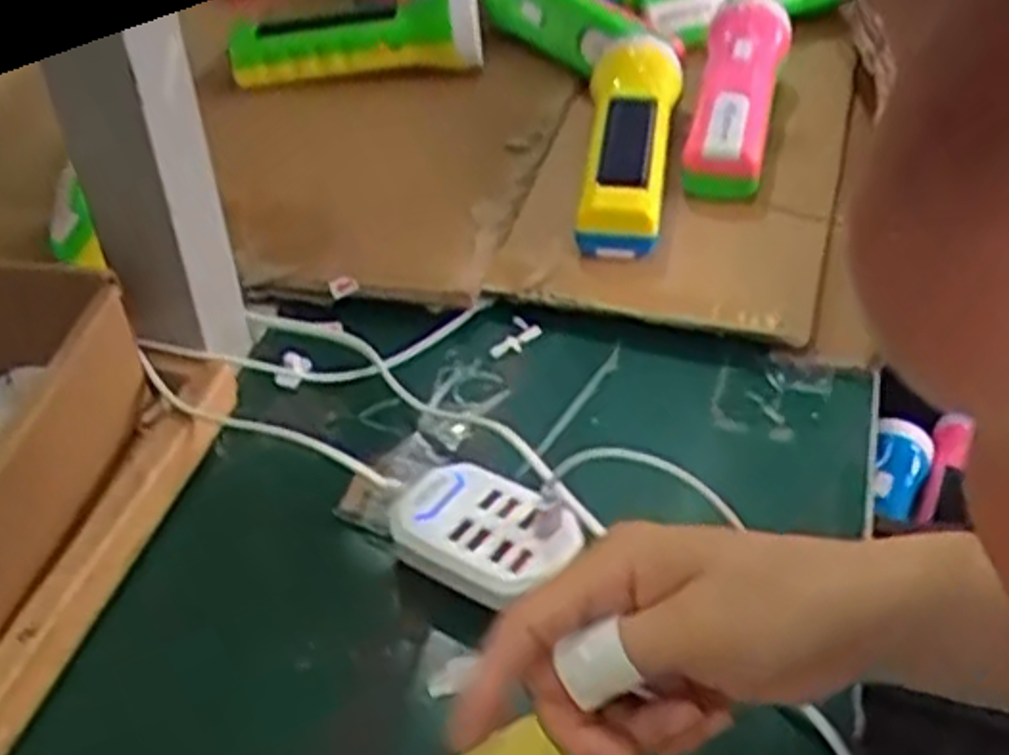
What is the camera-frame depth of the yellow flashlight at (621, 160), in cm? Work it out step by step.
Edges: (641, 35), (617, 257)
True span across the view ~ 12.5 cm
Span in pixels = sqrt((641 - 617)**2 + (257 - 35)**2) = 223 px
Focal length ~ 1150 px
Depth = focal length * true span / span in pixels = 1150 * 12.5 / 223 = 64.5 cm
